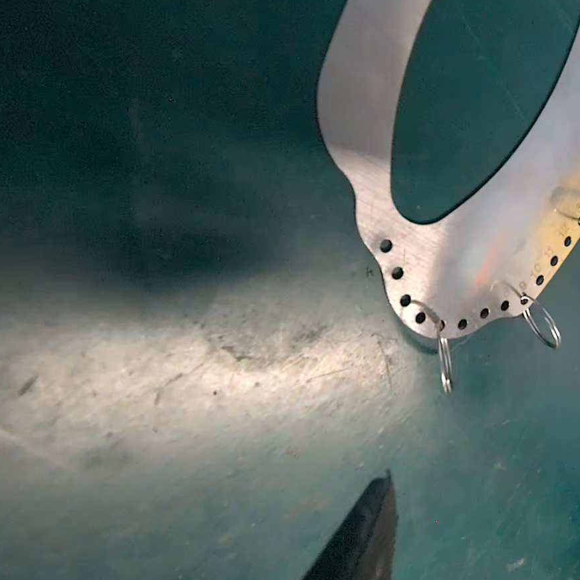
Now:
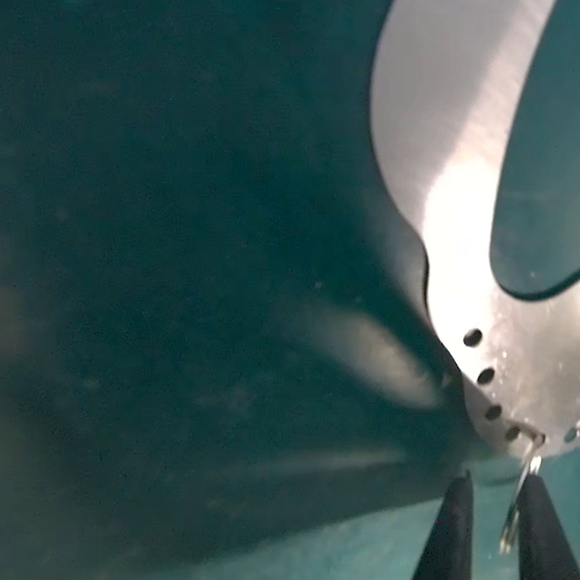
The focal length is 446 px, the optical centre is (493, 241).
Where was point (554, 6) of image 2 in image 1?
[411, 54]
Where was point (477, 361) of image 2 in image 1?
[391, 262]
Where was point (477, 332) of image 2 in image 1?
[389, 242]
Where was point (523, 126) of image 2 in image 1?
[402, 117]
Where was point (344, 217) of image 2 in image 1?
[305, 166]
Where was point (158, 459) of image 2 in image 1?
[202, 309]
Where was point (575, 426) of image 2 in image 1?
[465, 317]
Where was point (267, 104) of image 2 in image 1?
[265, 106]
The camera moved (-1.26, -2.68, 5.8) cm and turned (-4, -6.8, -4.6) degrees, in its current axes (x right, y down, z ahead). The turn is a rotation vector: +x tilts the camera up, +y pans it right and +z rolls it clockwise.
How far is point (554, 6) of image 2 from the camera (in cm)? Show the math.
Match in image 1: (411, 54)
Lens distortion: small, but non-square pixels can throw off triangulation
Depth by eye: about 6.4 cm
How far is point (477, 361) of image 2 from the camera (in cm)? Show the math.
Match in image 1: (391, 262)
Lens distortion: small, but non-square pixels can throw off triangulation
Depth by eye: about 8.6 cm
